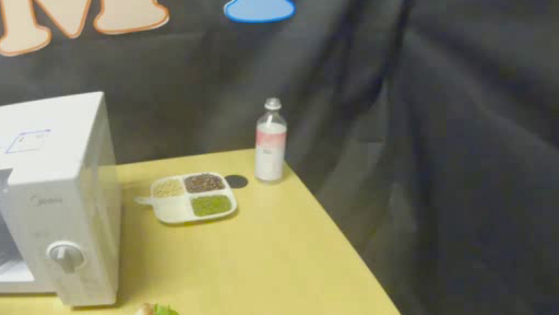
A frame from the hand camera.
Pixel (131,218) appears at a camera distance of 0.586 meters.
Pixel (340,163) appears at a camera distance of 0.990 meters.
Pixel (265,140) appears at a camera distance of 0.690 meters.
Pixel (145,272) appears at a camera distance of 0.471 meters.
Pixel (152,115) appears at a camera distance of 0.736 meters.
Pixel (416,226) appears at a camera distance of 0.884 meters.
